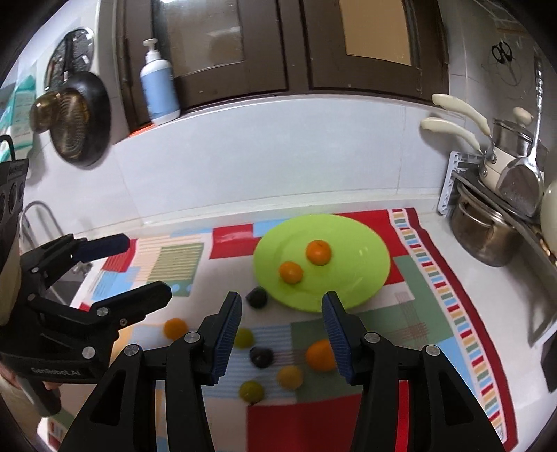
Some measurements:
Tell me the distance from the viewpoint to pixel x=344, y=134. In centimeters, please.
33.6 centimeters
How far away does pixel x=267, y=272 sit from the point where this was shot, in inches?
12.6 inches
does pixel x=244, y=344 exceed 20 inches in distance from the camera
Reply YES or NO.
NO
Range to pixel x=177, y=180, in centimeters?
37.4 centimeters
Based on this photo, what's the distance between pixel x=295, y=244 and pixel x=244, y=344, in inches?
7.8 inches
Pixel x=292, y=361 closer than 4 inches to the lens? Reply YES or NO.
NO
